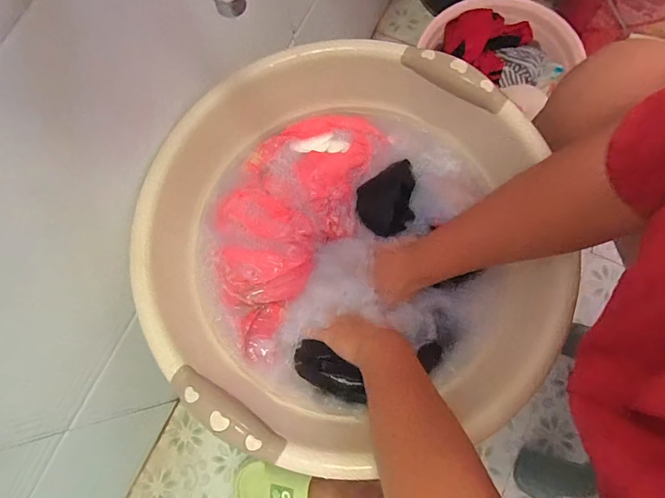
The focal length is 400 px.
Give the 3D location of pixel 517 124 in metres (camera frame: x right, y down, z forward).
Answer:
(0.184, -0.124, 0.394)

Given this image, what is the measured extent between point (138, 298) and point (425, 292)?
0.971ft

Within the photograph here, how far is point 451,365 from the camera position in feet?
1.39

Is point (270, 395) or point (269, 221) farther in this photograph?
point (269, 221)

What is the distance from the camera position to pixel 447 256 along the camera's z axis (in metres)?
0.41

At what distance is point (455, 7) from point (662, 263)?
0.79 meters

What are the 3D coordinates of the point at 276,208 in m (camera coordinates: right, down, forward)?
(-0.066, -0.047, 0.466)

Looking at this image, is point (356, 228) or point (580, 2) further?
point (580, 2)

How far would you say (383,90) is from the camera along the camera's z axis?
464mm

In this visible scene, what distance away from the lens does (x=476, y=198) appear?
0.46 metres

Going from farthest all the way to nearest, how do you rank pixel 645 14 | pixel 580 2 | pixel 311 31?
pixel 311 31 → pixel 580 2 → pixel 645 14

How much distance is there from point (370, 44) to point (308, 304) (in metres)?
0.30

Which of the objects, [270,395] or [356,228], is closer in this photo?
[270,395]

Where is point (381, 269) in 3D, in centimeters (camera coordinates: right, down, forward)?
(5.7, 2.4, 45.9)

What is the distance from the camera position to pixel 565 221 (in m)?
0.31

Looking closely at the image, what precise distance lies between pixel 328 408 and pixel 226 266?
0.19 metres

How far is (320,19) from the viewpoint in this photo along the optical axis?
0.95 metres

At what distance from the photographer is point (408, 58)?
421mm

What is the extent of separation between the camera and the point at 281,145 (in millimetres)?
486

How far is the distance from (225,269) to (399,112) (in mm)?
282

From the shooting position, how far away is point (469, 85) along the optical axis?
40.5cm

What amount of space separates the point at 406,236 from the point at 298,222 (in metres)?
0.13

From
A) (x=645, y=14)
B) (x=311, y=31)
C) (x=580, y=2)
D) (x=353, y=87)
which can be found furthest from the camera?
(x=311, y=31)
